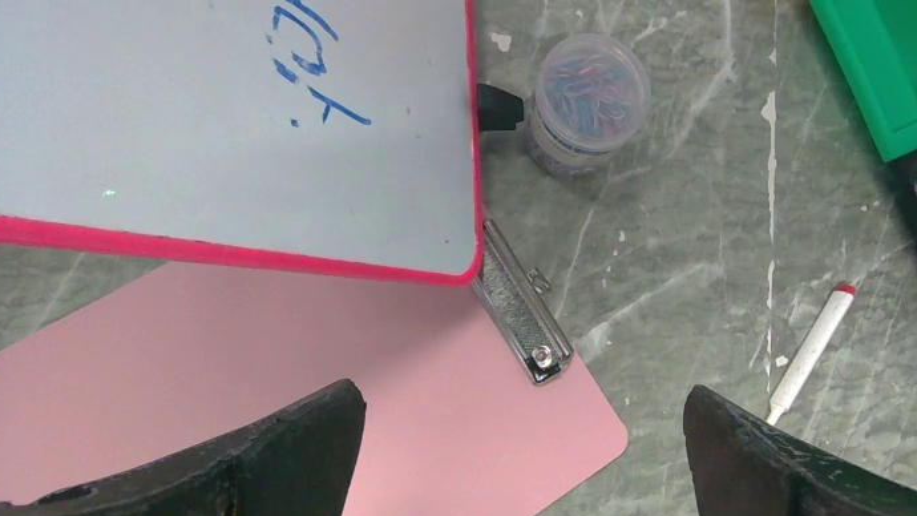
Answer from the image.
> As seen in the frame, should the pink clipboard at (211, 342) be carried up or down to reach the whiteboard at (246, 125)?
Up.
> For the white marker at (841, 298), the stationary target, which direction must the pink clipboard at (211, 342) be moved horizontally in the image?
Right.
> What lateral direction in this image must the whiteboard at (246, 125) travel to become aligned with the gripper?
Right.
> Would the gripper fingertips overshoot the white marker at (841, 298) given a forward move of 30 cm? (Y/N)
Y.
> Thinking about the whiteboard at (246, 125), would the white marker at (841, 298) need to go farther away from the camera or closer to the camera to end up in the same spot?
Closer.
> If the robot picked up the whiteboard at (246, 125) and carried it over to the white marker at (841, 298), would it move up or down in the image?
Down.
